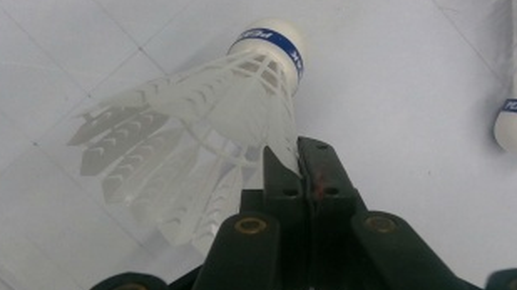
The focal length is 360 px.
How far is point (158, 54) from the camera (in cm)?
16.0
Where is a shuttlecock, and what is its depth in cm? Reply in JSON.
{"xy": [206, 118], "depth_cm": 13.3}
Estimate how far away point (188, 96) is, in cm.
13.1
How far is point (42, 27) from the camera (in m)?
0.15
